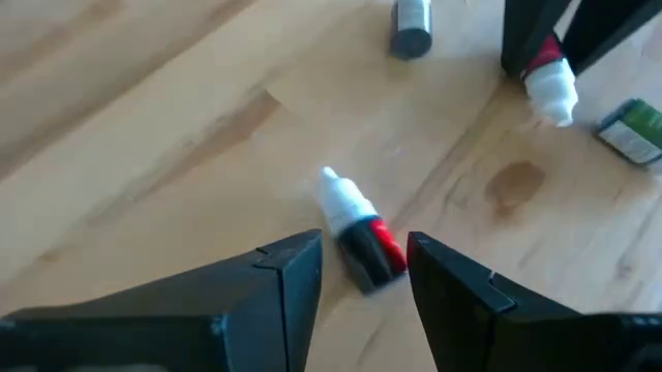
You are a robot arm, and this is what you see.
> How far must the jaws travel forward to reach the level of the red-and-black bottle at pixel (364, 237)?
1.6 centimetres along the approach axis.
